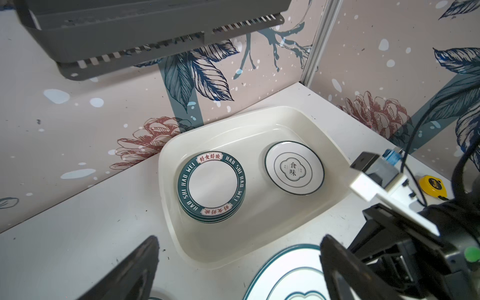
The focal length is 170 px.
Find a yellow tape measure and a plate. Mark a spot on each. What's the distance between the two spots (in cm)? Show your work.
Yellow tape measure: pixel (432, 185), depth ≈ 48.8 cm
Plate: pixel (294, 166), depth ≈ 52.9 cm
Difference in the image plane ≈ 39.2 cm
Depth difference = 52.9 - 48.8 = 4.1 cm
Straight-line distance = √(difference in the image plane² + depth difference²) = √(39.2² + 4.1²) = 39.4 cm
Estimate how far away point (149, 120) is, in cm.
48.1
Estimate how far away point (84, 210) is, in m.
0.429
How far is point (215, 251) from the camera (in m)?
0.386
